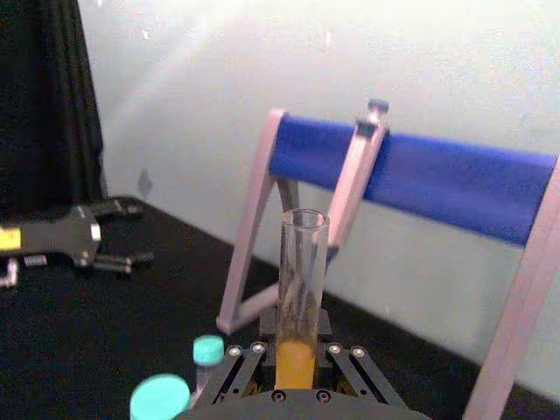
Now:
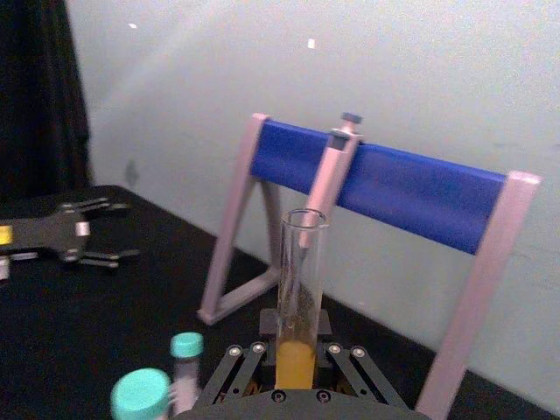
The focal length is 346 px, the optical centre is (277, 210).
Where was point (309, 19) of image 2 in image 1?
[325, 13]
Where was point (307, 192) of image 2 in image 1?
[333, 187]
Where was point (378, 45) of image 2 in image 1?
[399, 33]
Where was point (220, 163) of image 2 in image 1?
[235, 167]
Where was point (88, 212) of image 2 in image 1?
[100, 216]
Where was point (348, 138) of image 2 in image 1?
[375, 127]
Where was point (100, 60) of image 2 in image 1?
[112, 71]
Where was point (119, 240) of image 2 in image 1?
[133, 248]
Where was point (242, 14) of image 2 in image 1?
[255, 13]
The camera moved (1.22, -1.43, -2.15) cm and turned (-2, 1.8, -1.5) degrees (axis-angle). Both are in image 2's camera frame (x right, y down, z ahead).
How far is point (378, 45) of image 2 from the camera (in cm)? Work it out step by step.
Same point in image 1: (399, 33)
Lens distortion: small
Corrected for the turn = (399, 33) rotated by (2, -1.8, 1.5) degrees = (394, 23)
Shift in y = 23 - 45 = -22 px
Pixels from centre = 23 - 210 = -187 px
Depth = (focal length × move down - pixels from centre × move ahead) / shift = (346 × (-1.43) - (-187) × (-2.15)) / (-22) = (-494.78 - 402.05) / (-22) = -896.83 / (-22) = 40.8 cm
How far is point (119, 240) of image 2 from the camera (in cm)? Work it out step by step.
Same point in image 1: (133, 248)
Lens distortion: small
Corrected for the turn = (133, 248) rotated by (2, -1.8, 1.5) degrees = (120, 232)
Shift in y = 232 - 240 = -8 px, too small to triangulate
Estimated depth ≈ 63.9 cm
